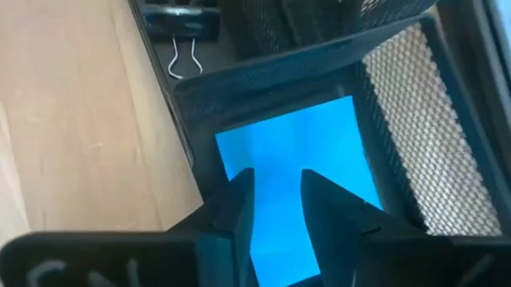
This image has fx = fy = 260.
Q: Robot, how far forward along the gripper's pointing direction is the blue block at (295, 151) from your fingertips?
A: 13 mm.
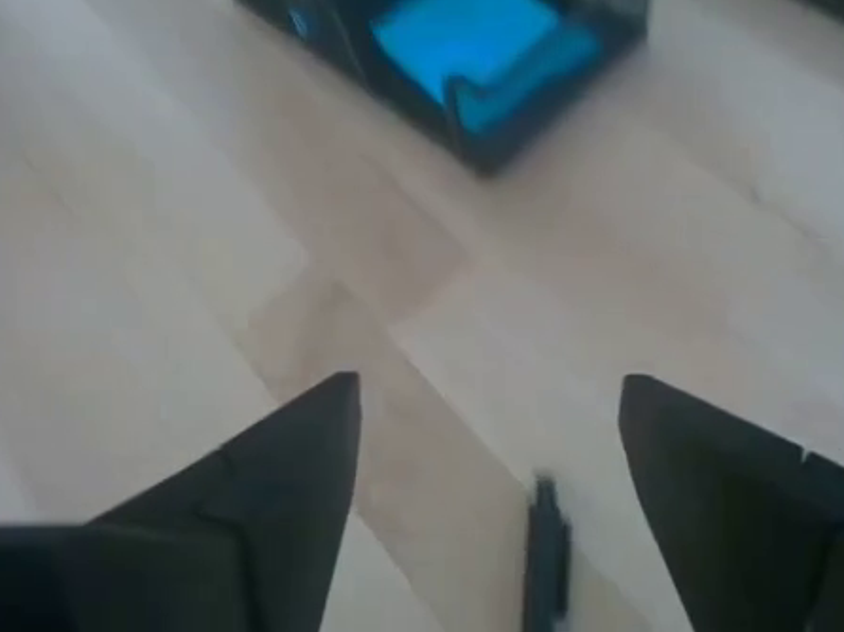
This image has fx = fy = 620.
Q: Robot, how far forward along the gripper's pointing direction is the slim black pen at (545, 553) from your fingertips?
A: 55 mm.
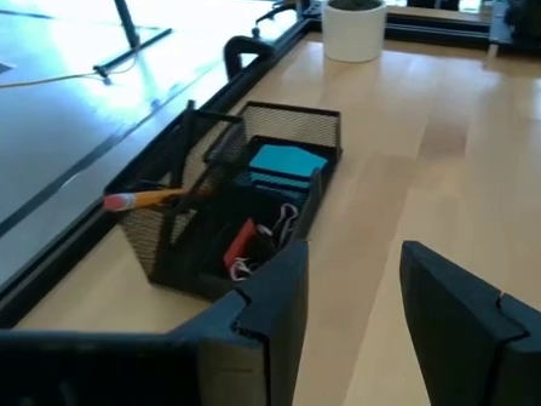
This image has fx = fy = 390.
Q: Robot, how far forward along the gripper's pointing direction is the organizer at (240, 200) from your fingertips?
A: 217 mm.
